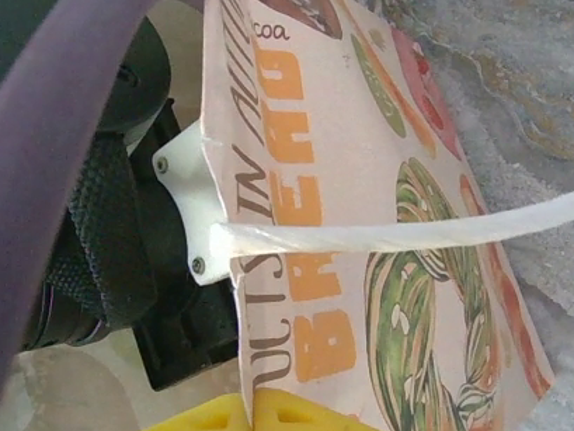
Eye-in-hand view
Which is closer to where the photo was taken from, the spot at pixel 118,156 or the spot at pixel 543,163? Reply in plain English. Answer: Looks like the spot at pixel 118,156.
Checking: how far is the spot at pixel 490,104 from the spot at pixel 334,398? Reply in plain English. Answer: About 10.4 inches.
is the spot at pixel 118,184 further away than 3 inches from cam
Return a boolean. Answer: true
